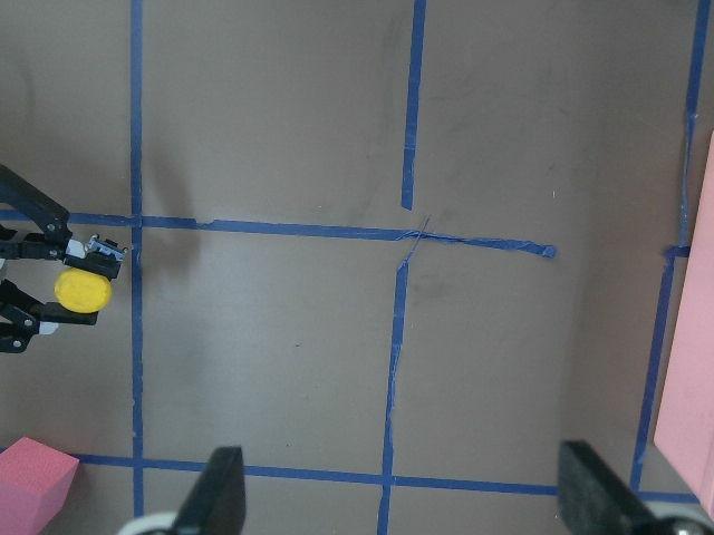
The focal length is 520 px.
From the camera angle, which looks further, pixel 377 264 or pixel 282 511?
pixel 282 511

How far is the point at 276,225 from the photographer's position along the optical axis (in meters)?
0.466

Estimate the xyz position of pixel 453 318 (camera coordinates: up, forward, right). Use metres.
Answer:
(-0.045, 0.473, 0.087)

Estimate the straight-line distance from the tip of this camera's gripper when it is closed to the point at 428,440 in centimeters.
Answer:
35.1

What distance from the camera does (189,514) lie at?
11.2 cm

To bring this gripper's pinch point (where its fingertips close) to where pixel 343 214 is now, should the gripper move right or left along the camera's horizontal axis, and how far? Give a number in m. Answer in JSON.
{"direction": "left", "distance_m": 0.026}

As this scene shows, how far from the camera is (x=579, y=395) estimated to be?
480 millimetres

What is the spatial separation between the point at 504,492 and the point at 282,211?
33.9 centimetres

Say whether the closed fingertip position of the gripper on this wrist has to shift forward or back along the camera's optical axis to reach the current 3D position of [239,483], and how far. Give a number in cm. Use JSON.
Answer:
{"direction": "back", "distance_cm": 1.9}

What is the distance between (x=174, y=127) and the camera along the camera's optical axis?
45.6 cm

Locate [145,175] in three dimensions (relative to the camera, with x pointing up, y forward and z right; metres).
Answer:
(0.084, 0.463, -0.190)

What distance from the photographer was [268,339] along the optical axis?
481 mm

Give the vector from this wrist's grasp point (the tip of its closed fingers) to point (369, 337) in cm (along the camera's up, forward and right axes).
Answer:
(-0.5, 31.7, -0.2)

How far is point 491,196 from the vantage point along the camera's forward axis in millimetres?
456

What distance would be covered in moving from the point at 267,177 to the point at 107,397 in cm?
26.2

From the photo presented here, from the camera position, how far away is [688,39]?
0.431 meters

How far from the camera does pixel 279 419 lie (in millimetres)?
493

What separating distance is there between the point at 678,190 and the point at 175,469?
1.741ft

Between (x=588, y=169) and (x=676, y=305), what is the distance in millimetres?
148

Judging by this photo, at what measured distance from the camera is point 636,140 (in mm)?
445

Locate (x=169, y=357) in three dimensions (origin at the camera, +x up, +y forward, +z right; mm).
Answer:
(-83, 487, -178)

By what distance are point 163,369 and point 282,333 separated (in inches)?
4.72

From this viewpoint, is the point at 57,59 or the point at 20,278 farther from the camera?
the point at 20,278

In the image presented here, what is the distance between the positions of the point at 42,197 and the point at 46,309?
0.082 metres
